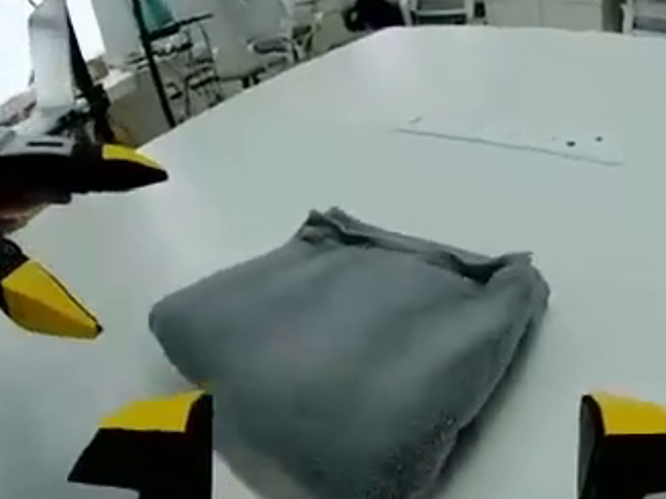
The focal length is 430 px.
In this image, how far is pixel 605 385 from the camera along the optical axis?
0.19 meters

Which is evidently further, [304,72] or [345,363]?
[304,72]

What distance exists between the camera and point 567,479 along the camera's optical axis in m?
0.16

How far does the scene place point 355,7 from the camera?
243.5 cm

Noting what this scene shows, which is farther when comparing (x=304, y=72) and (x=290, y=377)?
(x=304, y=72)

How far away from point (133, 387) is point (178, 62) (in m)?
2.29

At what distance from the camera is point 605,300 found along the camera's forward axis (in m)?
0.23

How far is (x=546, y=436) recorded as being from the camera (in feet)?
0.60

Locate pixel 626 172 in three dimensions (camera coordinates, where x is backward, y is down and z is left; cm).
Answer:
(-33.0, -6.7, -26.9)

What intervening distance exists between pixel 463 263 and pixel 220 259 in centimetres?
22.1

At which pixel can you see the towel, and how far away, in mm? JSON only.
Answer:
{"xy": [357, 361], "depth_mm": 201}

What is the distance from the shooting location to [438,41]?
0.86m

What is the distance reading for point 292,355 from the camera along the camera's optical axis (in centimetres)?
21.0

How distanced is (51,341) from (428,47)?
84.9cm

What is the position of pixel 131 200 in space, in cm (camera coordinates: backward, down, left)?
(-55.2, -6.2, 28.0)

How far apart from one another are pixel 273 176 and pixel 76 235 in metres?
0.29

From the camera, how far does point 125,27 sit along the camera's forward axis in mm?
4036

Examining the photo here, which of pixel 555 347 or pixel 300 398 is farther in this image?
pixel 555 347
